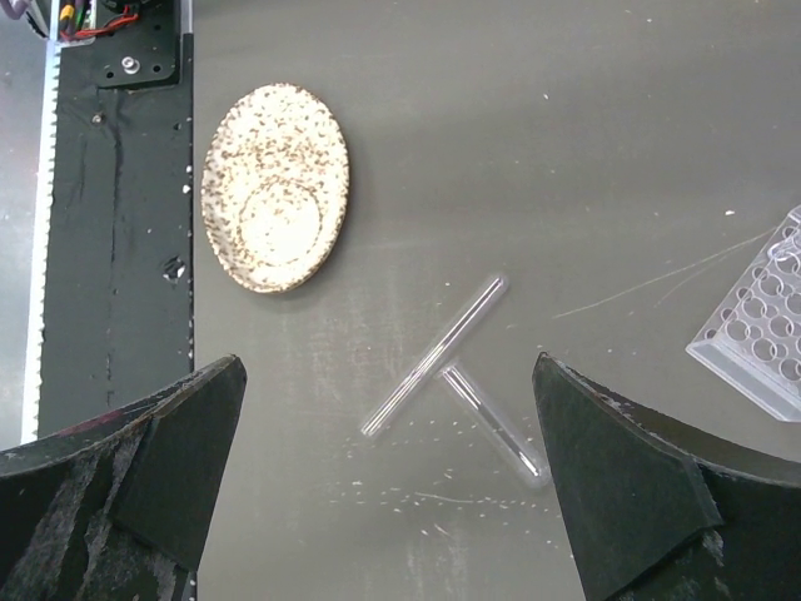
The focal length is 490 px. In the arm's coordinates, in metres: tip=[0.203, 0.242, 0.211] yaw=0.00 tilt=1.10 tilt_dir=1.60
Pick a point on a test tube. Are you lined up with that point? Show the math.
Test tube: at (434, 357)
Going straight down, the gripper lands at: (405, 396)
Offset right in the picture ≈ 0.021 m
Offset up in the picture ≈ 0.028 m
Picture right, in the arm's axes = (cos(yaw), sin(yaw)) = (cos(0.00), sin(0.00)) = (1.000, 0.000)
Picture up, in the arm's axes = (-sin(yaw), cos(yaw)) = (0.000, 1.000)
Move = offset right · picture right + offset up · picture up = 0.021 · (1.000, 0.000) + 0.028 · (0.000, 1.000) = (0.021, 0.028) m
Goal = tip + move = (0.203, 0.242) + (0.021, 0.028) = (0.224, 0.270) m
Length of the move = √(0.021² + 0.028²) = 0.035 m
Lined up (within 0.02 m)? 0.035 ≥ 0.02, so no
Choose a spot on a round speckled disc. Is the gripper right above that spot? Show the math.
Round speckled disc: at (273, 199)
Going straight down, the gripper lands at: (405, 396)
Offset right in the picture ≈ -0.102 m
Offset up in the picture ≈ 0.148 m
Picture right, in the arm's axes = (cos(yaw), sin(yaw)) = (cos(0.00), sin(0.00)) = (1.000, 0.000)
Picture up, in the arm's axes = (-sin(yaw), cos(yaw)) = (0.000, 1.000)
Move = offset right · picture right + offset up · picture up = -0.102 · (1.000, 0.000) + 0.148 · (0.000, 1.000) = (-0.102, 0.148) m
Goal = tip + move = (0.203, 0.242) + (-0.102, 0.148) = (0.101, 0.390) m
Length of the move = √((-0.102)² + 0.148²) = 0.180 m
Lined up (within 0.02 m)? 0.180 ≥ 0.02, so no
